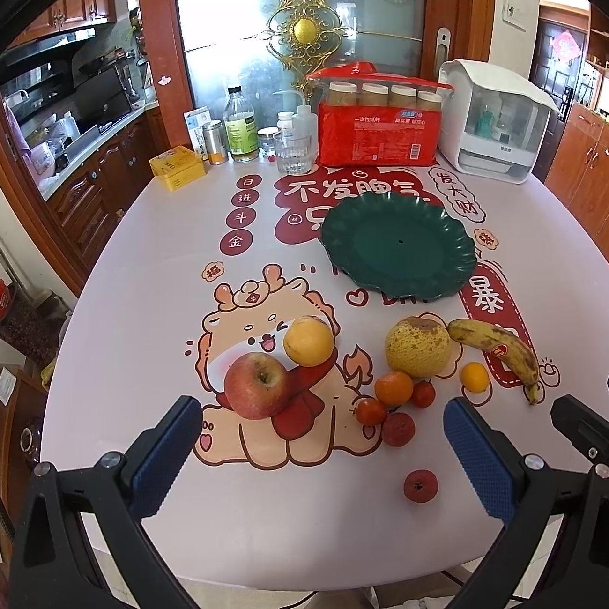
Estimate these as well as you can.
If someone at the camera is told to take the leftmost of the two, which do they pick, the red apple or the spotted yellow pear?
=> The red apple.
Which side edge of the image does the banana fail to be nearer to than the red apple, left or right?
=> Left.
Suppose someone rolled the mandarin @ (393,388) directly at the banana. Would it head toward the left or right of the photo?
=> Right.
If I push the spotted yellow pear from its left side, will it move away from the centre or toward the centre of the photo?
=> Away from the centre.
